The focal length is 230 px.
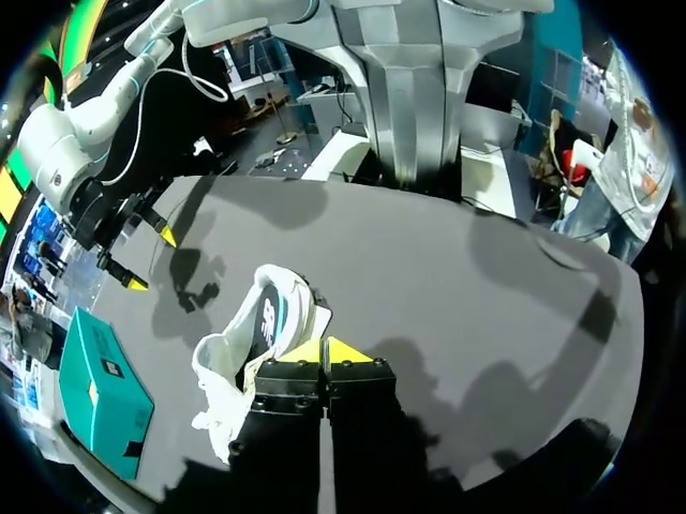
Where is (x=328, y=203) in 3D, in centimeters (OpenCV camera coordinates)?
(-1.5, -10.6, 44.8)

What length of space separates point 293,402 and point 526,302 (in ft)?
1.19

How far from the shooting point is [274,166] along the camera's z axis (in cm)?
201.6

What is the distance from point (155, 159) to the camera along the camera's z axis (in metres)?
1.55

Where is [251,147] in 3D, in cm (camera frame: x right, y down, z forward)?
(-104.9, -136.0, 245.0)

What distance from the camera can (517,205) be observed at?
119.8 cm

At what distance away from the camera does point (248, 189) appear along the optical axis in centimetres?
54.9

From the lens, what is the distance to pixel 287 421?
0.197ft

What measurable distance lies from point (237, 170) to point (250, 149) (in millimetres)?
454

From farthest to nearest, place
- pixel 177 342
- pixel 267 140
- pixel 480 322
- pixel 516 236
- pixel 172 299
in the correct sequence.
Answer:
pixel 267 140 > pixel 172 299 > pixel 177 342 > pixel 516 236 > pixel 480 322

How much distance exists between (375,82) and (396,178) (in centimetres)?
34.8

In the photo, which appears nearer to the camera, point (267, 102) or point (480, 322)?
point (480, 322)

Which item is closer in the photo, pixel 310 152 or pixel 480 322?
pixel 480 322

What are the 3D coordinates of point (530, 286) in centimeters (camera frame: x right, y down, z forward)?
(31.3, 4.8, 26.3)

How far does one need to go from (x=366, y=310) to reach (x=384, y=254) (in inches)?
3.82

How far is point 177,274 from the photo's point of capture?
1.454 ft

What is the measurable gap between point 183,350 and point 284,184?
1.414 feet

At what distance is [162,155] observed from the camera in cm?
162.0

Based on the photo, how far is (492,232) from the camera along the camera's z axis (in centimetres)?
33.1

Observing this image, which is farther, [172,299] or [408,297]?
[172,299]

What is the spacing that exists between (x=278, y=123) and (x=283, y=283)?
3.21 meters

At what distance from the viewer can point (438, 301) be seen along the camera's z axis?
29.7 cm

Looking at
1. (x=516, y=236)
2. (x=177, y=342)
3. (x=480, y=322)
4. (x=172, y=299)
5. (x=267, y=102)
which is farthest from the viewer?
(x=267, y=102)
